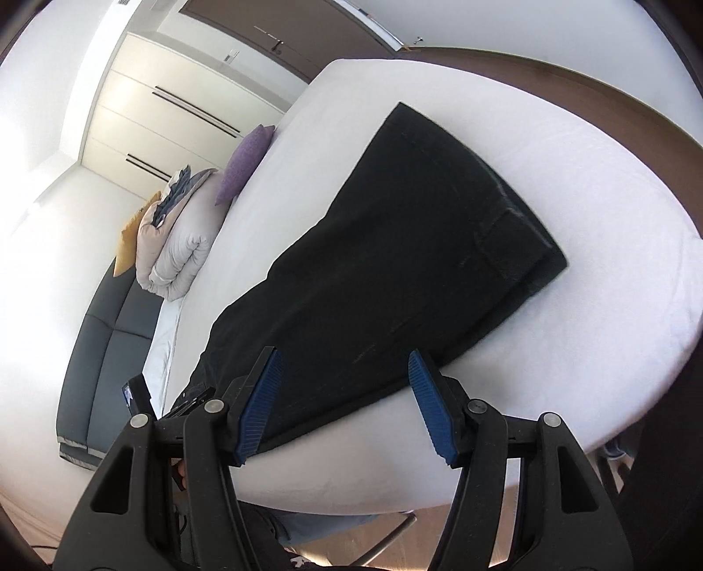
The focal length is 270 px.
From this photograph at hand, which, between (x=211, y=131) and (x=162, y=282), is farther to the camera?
(x=211, y=131)

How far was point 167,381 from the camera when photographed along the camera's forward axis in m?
1.027

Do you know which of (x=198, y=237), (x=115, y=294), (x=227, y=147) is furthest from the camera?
(x=227, y=147)

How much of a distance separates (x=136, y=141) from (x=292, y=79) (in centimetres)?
175.8

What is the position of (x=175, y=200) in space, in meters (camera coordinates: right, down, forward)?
(-0.861, -0.434, 1.133)

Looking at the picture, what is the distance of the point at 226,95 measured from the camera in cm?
181.1

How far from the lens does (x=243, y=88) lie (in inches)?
70.62

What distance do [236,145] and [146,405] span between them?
2580mm

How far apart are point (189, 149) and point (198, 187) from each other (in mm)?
1417

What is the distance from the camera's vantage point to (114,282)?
5.078ft

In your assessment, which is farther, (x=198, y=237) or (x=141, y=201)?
(x=141, y=201)

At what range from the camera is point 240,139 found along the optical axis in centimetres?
218.0

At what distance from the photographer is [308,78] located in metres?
2.265

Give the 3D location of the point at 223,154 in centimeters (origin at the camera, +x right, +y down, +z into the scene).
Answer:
(-121.0, -129.8, 226.0)

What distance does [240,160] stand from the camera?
1027mm

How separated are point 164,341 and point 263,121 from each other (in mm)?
2015

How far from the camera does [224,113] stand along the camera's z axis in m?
1.935
